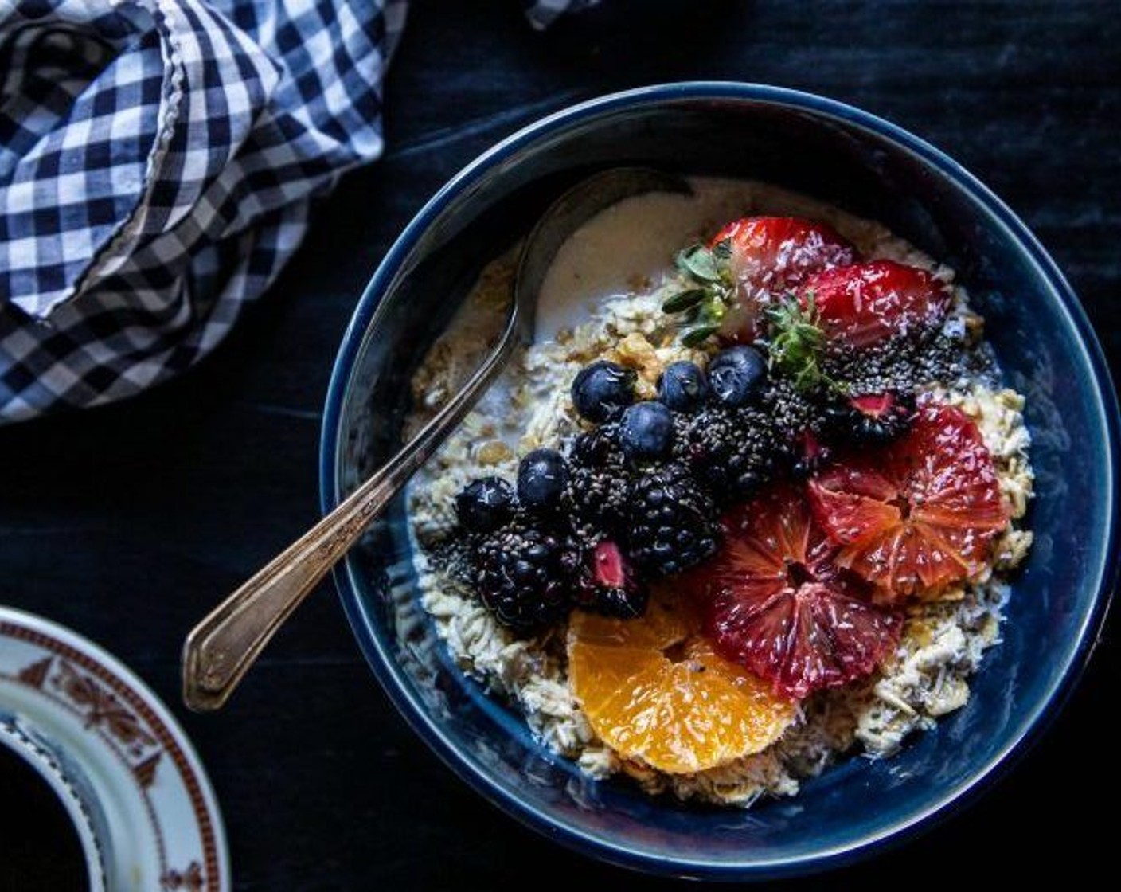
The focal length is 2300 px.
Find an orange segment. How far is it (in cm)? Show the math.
Location: (669, 691)
Endpoints: (568, 639), (772, 741)
Size in the image = √((772 − 568)² + (741 − 639)²) = 228 px
True size ≈ 5.2 cm
Depth = focal length × true size / size in the image = 2300 × 5.2 / 228 = 52.5 cm
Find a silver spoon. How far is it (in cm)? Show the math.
Location: (349, 522)
Endpoints: (187, 702), (640, 167)
Size in the image = √((640 − 187)² + (702 − 167)²) = 701 px
True size ≈ 15.6 cm
Depth = focal length × true size / size in the image = 2300 × 15.6 / 701 = 51.2 cm
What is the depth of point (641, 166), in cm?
54.7
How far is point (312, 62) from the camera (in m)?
0.565
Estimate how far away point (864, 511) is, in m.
0.520
